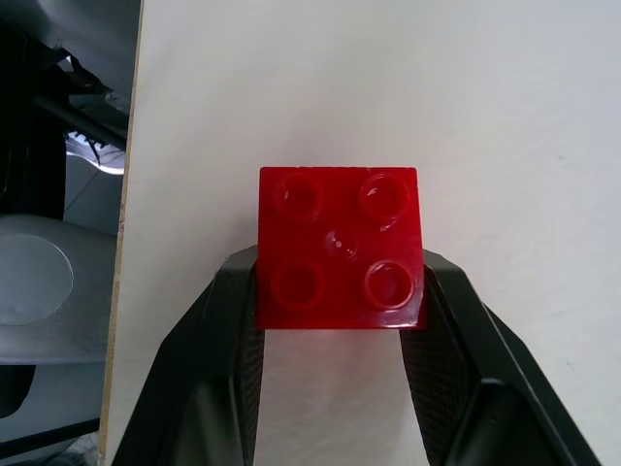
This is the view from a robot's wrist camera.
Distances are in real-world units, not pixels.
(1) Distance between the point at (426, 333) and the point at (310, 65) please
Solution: 9.7 centimeters
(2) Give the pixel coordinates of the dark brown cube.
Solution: This image doesn't seem to have a dark brown cube in it.
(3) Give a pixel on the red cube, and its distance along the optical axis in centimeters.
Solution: (338, 249), 7.5 centimeters
